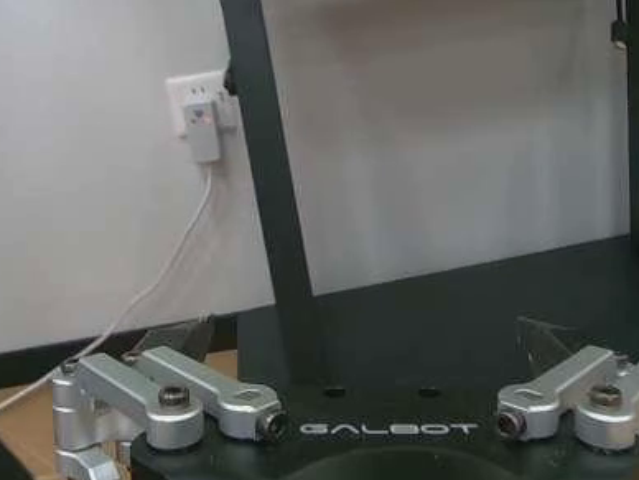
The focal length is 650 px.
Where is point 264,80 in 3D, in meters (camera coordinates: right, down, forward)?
(-0.055, -0.159, 0.629)

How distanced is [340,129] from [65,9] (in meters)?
0.410

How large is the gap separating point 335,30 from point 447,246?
37.4 cm

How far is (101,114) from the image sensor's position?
0.901 metres

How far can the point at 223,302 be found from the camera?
1.018m

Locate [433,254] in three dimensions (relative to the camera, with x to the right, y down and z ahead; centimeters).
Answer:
(17.9, 2.2, 101.0)

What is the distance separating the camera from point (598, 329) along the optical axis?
775 millimetres

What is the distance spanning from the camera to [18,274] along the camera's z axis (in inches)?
38.61

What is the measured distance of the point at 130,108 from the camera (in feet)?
2.956

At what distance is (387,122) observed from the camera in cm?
93.2

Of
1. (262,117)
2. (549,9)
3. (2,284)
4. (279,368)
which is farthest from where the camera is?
(2,284)

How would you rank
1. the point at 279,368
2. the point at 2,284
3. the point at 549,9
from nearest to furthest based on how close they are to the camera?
the point at 279,368
the point at 549,9
the point at 2,284

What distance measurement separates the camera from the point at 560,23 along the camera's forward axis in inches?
35.33

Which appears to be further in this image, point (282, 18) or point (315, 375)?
point (282, 18)

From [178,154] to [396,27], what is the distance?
14.19 inches

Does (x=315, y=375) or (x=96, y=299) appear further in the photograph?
(x=96, y=299)

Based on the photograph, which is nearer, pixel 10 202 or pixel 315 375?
pixel 315 375

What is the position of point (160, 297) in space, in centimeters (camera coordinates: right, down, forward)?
(-24.5, 8.7, 101.0)

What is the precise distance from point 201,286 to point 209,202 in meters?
0.137

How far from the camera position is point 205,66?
2.912ft

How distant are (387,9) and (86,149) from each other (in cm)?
47.2

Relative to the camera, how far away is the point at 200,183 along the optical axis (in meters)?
0.948

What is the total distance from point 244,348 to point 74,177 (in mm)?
352
